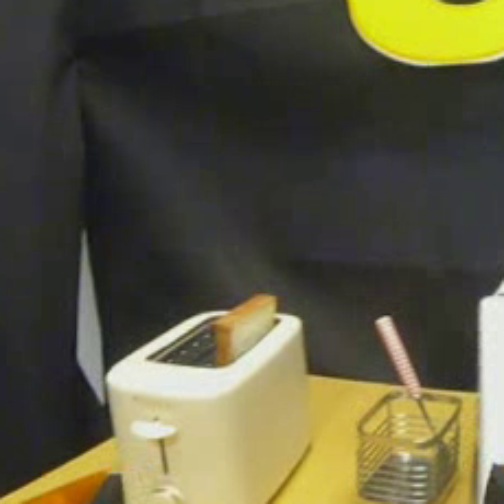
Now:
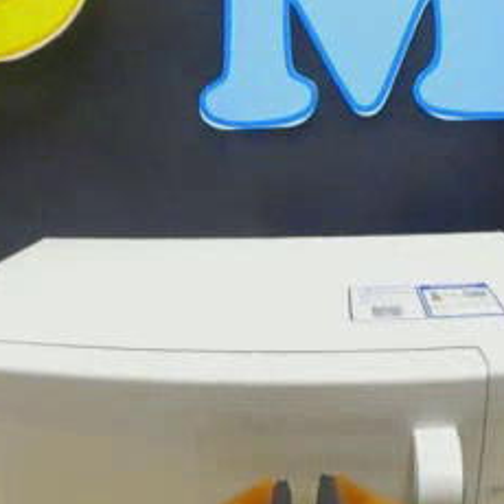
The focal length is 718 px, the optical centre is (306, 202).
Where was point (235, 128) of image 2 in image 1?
out of view
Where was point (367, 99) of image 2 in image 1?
out of view
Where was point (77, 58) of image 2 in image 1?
out of view
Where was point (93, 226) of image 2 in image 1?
out of view
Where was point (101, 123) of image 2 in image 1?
out of view
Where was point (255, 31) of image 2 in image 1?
out of view
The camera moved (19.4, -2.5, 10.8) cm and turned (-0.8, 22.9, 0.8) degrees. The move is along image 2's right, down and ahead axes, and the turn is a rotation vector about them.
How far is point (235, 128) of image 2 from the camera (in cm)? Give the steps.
Same point in image 1: out of view, so can't triangulate
Estimated depth ≈ 68.2 cm
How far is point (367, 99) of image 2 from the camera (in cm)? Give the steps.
Same point in image 1: out of view, so can't triangulate
Estimated depth ≈ 65.5 cm
